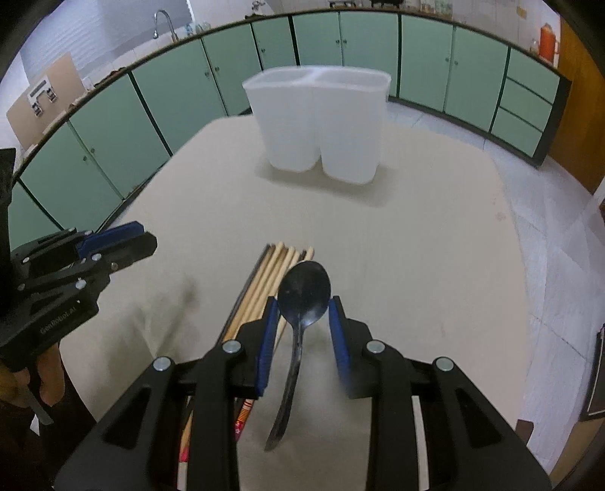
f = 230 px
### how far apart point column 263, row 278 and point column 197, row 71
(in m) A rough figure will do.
1.52

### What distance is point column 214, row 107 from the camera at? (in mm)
1278

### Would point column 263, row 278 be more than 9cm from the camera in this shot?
Yes.

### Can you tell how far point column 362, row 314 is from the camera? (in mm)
177

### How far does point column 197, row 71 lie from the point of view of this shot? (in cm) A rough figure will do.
102

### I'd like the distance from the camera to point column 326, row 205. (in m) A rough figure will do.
0.24

